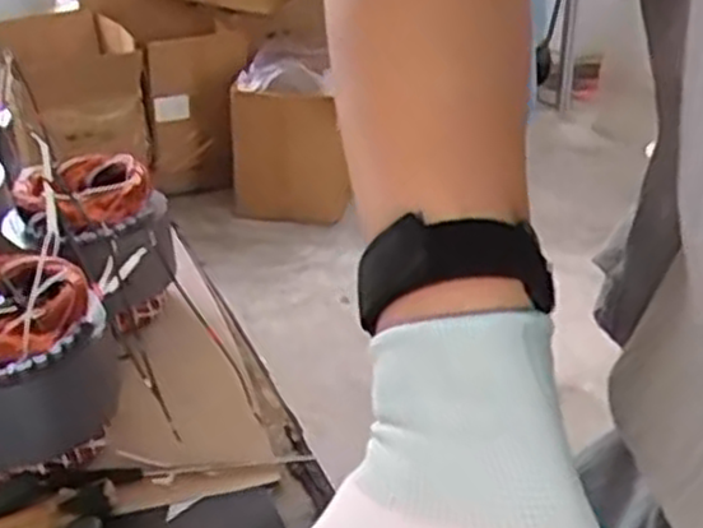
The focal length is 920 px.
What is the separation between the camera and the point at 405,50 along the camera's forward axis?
13.92 inches

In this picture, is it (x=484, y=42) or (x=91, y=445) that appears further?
(x=91, y=445)

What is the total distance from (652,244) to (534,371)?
0.08 m

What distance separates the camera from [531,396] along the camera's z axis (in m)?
0.29

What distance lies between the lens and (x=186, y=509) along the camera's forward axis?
0.67 metres

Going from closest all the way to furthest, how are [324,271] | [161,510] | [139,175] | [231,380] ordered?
1. [161,510]
2. [139,175]
3. [231,380]
4. [324,271]

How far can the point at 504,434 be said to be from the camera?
28.4 centimetres

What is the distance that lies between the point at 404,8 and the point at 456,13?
0.02 metres

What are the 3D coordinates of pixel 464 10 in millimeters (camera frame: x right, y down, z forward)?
(44, -98, 357)

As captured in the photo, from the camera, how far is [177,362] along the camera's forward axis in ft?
3.06

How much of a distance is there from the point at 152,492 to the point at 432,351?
1.477 feet

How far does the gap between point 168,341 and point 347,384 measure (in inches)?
51.07

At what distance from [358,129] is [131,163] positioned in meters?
0.60

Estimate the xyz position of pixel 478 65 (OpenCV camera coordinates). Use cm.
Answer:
(4.9, -7.7, 35.9)

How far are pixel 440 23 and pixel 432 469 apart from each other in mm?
173

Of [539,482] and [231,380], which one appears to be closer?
[539,482]

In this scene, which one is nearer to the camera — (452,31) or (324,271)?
(452,31)

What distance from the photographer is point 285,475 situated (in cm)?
69.5

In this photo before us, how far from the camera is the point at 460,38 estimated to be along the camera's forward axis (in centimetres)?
35.8

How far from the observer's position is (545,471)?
284 mm

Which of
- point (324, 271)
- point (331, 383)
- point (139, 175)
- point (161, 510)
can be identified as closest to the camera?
point (161, 510)

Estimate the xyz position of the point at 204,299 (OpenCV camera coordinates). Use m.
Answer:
(-0.155, 0.037, 0.962)

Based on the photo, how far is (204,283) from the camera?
3.136ft
